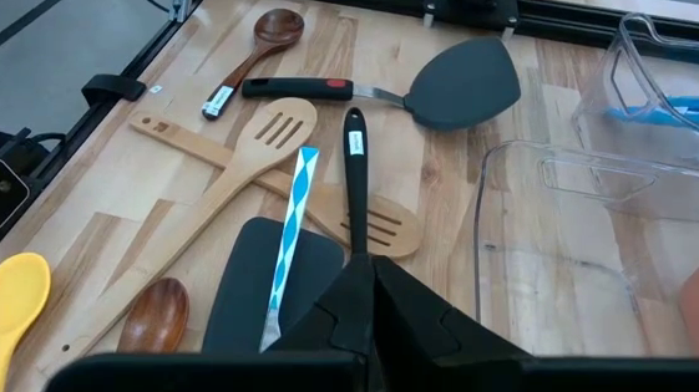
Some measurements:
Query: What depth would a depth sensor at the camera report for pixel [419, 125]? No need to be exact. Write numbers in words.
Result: forty-three centimetres
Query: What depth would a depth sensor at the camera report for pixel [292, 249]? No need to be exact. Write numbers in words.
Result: twenty-seven centimetres
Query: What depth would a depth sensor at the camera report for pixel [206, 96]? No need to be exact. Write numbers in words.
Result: forty-three centimetres
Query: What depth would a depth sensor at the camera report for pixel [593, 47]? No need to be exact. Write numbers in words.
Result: fifty-six centimetres
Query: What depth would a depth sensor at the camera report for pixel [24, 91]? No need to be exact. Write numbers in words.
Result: one hundred sixty-three centimetres
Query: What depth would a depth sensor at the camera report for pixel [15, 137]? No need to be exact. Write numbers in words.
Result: thirty-two centimetres
